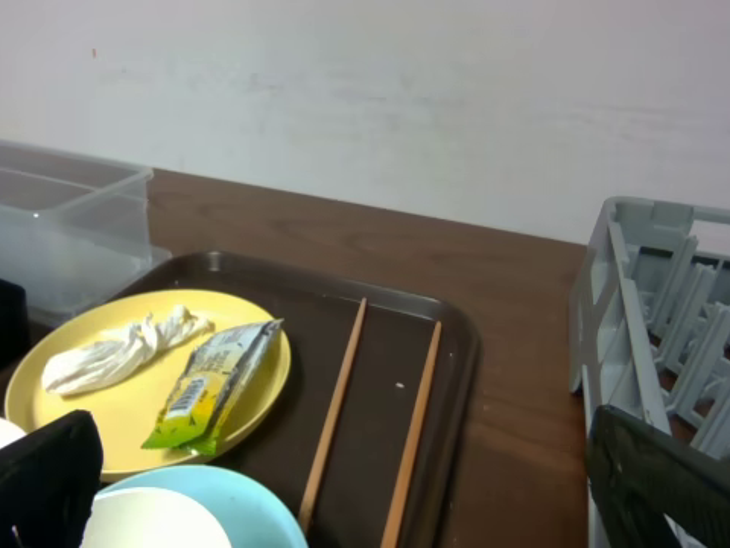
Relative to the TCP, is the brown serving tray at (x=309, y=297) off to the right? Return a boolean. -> false
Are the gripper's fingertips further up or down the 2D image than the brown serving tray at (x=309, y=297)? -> down
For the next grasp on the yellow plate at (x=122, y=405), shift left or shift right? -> left
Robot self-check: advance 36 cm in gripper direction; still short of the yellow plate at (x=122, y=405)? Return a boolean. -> false
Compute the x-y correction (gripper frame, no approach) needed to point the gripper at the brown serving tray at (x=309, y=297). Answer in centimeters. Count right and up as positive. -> -2.4, -13.8
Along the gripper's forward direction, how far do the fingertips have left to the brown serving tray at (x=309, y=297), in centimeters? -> 33.0
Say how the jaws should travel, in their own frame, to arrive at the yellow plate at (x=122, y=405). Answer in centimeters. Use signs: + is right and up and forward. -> -14.2, -14.6, 18.9
